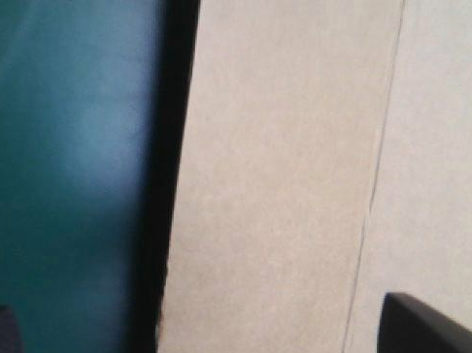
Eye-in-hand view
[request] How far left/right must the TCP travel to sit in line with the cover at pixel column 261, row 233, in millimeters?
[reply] right 28 mm
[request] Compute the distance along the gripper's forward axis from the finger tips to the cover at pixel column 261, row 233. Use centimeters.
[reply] 9.0 cm
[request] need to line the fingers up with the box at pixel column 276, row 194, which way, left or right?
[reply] right
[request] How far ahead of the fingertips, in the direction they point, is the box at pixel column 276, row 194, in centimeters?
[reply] 9.6 cm
